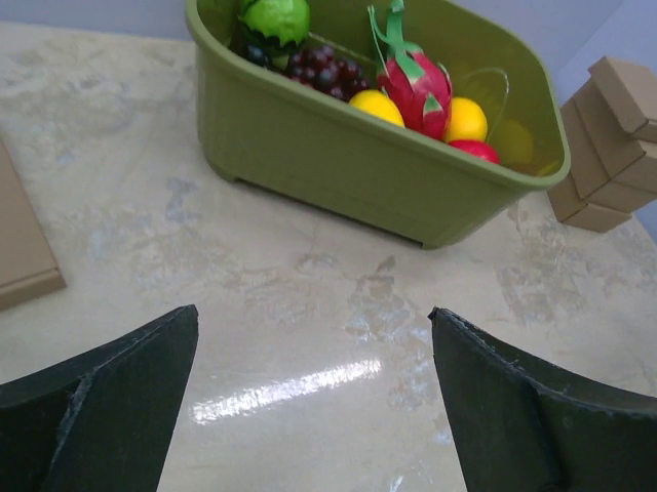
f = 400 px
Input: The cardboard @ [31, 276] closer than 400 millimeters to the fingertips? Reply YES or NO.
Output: YES
